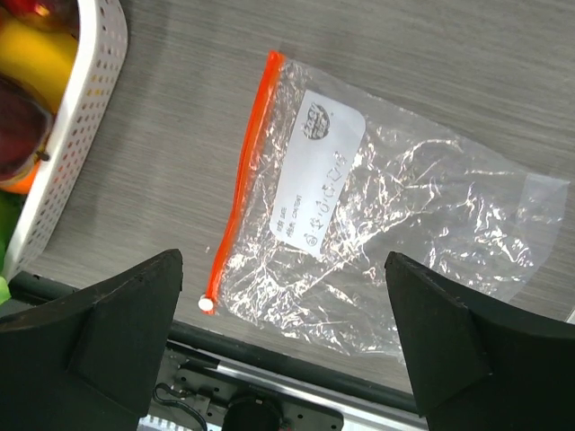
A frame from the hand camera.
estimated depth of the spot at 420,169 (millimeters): 306
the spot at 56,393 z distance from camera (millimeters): 71
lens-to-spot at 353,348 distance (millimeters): 372
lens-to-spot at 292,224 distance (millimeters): 328
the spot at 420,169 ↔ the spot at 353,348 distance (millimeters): 199
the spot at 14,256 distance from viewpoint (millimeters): 277
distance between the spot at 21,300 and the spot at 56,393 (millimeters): 429
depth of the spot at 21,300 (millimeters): 404
